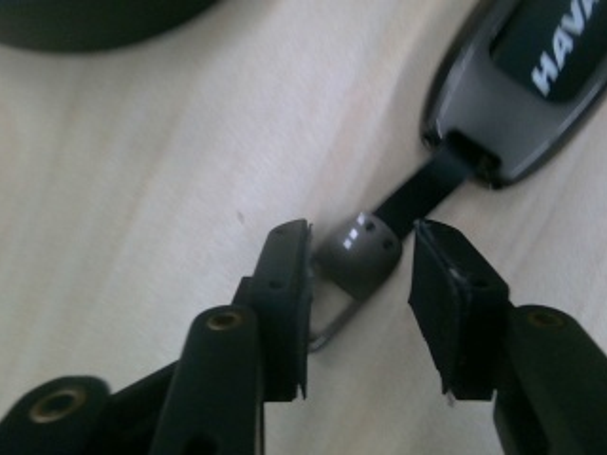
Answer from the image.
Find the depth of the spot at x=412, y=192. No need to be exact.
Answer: 10 cm
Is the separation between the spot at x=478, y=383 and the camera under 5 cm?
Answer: no
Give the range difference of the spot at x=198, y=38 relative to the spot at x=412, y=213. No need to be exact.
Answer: 2 cm
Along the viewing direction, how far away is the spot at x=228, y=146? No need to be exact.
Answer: 12 cm
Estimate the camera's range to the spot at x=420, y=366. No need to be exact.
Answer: 12 cm
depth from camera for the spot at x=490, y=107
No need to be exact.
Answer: 10 cm
